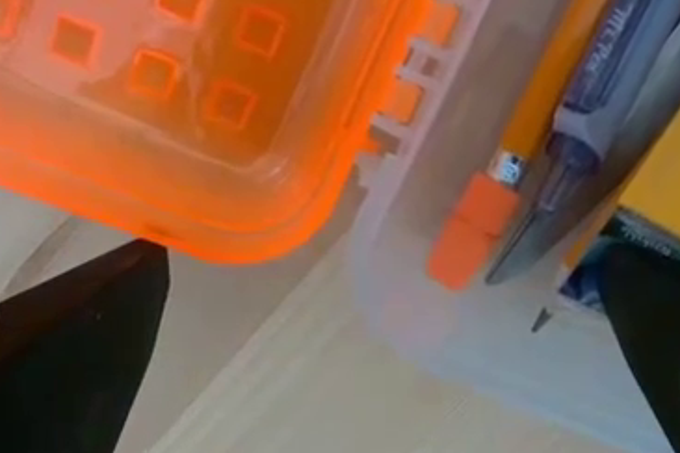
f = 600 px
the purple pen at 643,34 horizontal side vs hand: Right.
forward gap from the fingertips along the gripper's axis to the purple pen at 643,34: 0.009 m.
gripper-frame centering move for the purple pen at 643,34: Right 0.044 m, then up 0.042 m.
